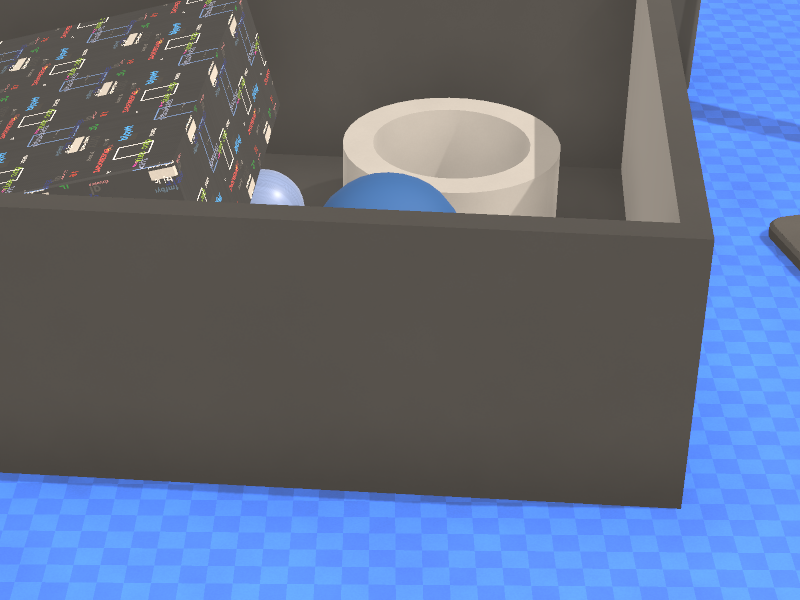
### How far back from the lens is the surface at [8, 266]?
64.0 cm

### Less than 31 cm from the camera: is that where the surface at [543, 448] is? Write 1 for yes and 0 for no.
0

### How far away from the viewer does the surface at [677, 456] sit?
66.4 cm

